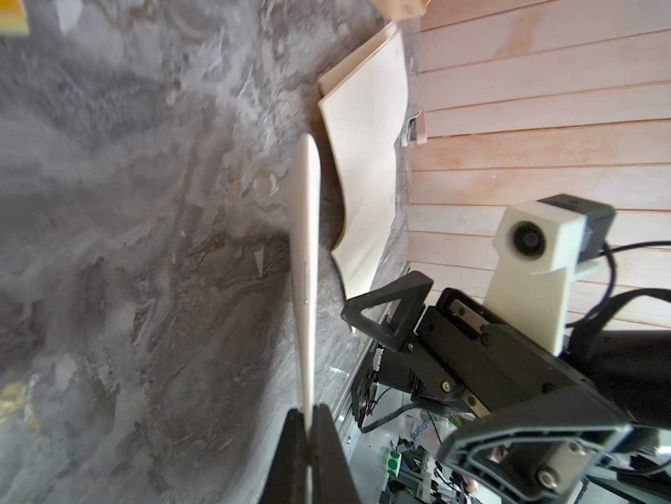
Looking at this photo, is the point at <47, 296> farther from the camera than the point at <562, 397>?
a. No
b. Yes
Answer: a
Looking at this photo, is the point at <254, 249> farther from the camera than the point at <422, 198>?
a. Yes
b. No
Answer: b
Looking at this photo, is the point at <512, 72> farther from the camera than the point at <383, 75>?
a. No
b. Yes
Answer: b
